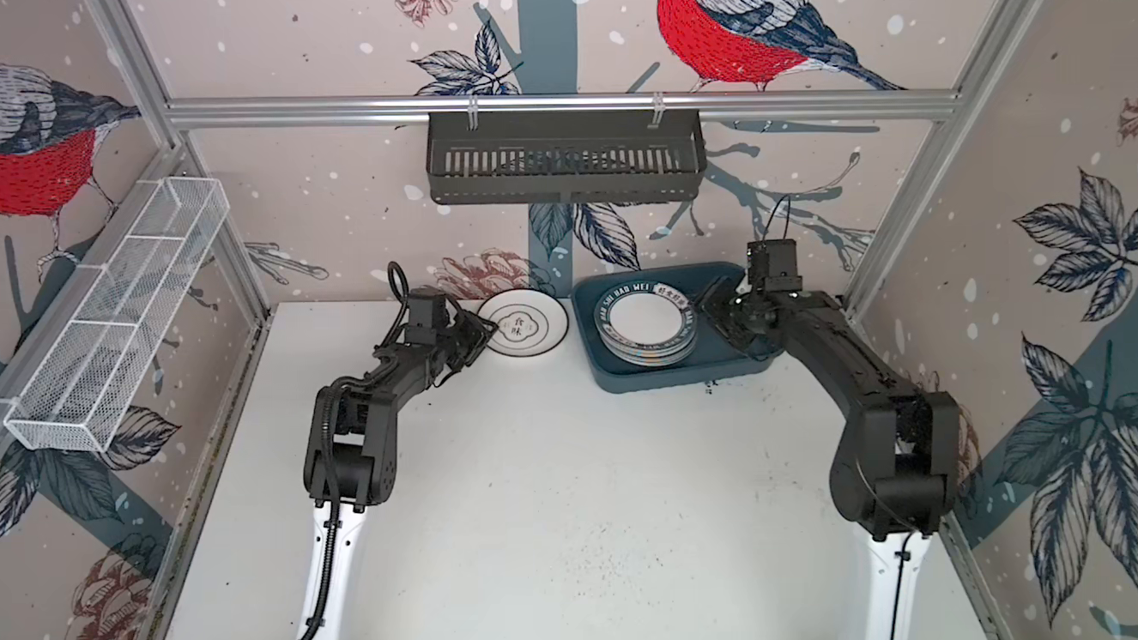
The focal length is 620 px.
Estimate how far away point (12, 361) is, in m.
0.674
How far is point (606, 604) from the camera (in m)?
0.864
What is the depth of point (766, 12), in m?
0.873
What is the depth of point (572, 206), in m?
1.119
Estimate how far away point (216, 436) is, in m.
1.098
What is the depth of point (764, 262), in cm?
82.7
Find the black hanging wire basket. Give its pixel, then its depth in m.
(524, 158), 1.075 m
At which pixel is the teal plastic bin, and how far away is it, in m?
(612, 372), 1.076 m
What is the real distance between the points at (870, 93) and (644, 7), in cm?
37.4
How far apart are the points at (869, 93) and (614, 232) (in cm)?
44.8
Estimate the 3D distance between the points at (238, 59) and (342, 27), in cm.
16.3
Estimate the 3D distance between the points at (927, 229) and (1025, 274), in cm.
29.7
